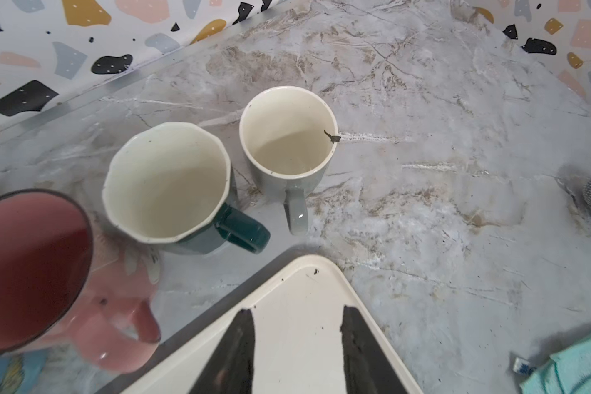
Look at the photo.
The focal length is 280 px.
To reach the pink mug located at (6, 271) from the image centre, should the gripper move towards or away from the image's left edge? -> towards
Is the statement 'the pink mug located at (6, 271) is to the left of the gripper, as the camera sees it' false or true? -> true
